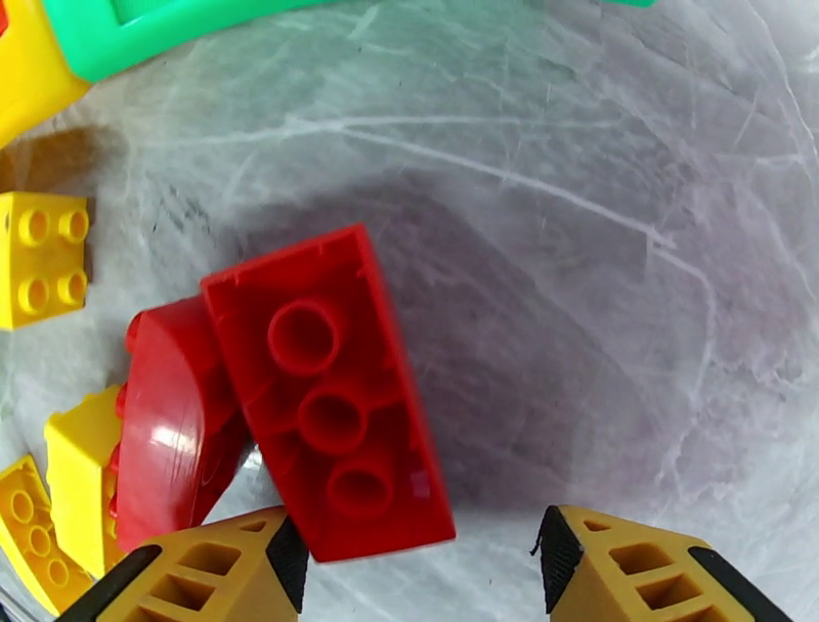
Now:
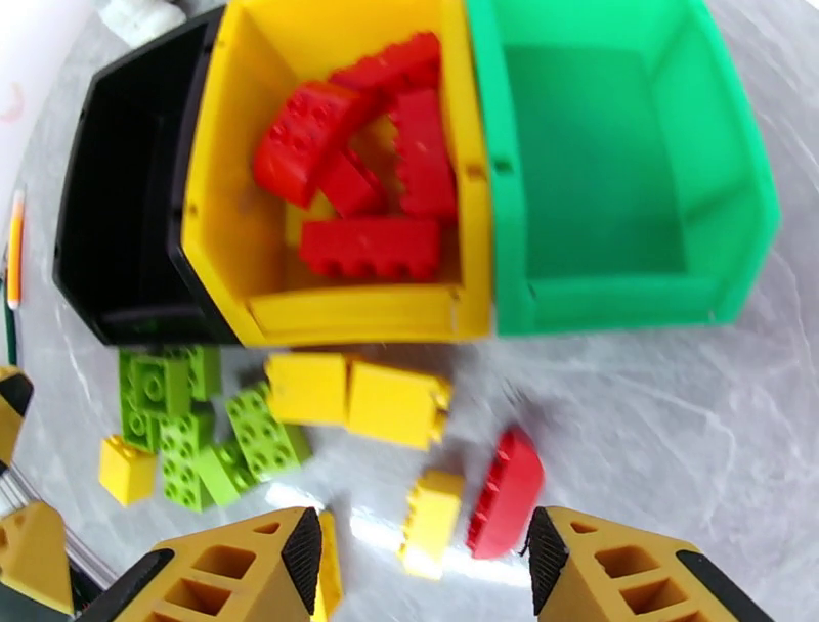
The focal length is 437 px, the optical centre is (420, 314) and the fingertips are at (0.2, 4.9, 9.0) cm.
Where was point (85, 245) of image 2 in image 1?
out of view
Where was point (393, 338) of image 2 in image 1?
out of view
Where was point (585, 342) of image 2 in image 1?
[314, 78]
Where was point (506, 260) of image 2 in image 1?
out of view
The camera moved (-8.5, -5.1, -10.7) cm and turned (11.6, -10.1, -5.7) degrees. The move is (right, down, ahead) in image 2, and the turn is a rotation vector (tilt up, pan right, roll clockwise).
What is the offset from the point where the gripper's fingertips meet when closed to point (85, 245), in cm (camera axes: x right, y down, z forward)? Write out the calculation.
Same point in image 1: out of view, so can't triangulate
Depth by eye ≈ 19.7 cm
Right of the camera ≈ -20.3 cm
Down from the camera ≈ -4.2 cm
Offset = (right, down, depth) − fingertips = (-20.3, -4.2, 19.7) − (0.2, 4.9, 9.0) = (-20.5, -9.1, 10.7) cm
Between the fingers? no
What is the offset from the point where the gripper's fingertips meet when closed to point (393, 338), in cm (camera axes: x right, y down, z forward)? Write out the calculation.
Same point in image 1: out of view, so can't triangulate
Depth by eye ≈ 18.8 cm
Right of the camera = (x − centre x) × depth ÷ focal length = (393 − 420) × 18.8 ÷ 437 = -1.2 cm
Down from the camera = (y − centre y) × depth ÷ focal length = (338 − 314) × 18.8 ÷ 437 = 1.0 cm
Offset = (right, down, depth) − fingertips = (-1.2, 1.0, 18.8) − (0.2, 4.9, 9.0) = (-1.4, -3.9, 9.8) cm
Between the fingers? no
